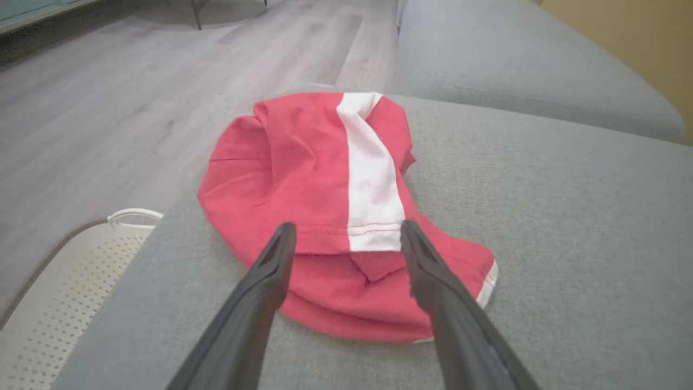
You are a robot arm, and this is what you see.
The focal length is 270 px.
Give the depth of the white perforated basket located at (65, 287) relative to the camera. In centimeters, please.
42.8 centimeters
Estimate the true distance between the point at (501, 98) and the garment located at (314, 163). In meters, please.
0.472 meters
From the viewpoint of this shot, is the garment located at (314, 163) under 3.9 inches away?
no
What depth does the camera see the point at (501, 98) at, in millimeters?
488 millimeters
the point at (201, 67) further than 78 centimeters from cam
yes
